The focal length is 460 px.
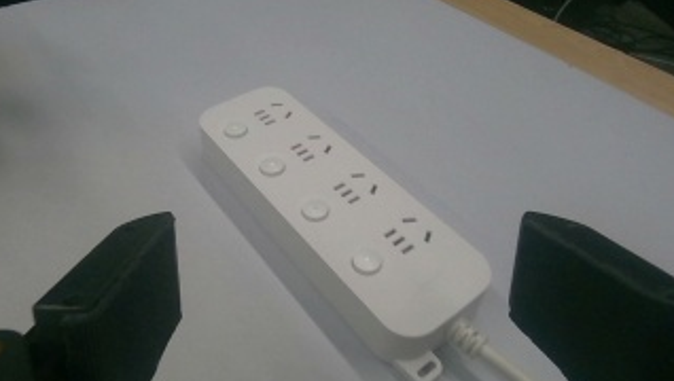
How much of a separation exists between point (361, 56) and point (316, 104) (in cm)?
8.4

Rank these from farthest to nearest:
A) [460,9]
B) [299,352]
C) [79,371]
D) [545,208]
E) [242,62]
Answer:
[460,9] → [242,62] → [545,208] → [299,352] → [79,371]

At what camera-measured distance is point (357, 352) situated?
23.1 cm

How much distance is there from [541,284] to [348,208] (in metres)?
0.169

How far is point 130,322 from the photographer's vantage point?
0.231ft

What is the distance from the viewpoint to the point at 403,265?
23.1 centimetres

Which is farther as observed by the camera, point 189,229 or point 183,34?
point 183,34

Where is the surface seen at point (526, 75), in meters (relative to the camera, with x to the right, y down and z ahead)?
(0.160, -0.098, 0.412)

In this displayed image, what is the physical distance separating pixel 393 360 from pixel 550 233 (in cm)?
15.5

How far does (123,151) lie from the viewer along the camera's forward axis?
31.8cm

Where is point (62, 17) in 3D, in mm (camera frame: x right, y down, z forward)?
(-274, -173, 441)

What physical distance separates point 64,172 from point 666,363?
0.331 m

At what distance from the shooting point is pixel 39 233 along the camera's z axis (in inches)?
10.38

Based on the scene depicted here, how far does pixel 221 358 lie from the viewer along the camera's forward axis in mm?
222

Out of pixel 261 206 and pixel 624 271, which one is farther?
pixel 261 206

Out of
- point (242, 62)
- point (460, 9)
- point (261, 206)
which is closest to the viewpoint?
point (261, 206)

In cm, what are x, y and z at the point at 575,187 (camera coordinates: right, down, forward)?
(15.9, -0.2, 32.4)

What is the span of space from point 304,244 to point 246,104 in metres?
0.120

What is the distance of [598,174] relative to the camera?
0.335 metres

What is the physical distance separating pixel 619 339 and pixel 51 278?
0.877ft

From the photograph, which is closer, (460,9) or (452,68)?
(452,68)

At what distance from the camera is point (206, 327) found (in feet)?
0.764

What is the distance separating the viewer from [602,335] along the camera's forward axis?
0.076 metres
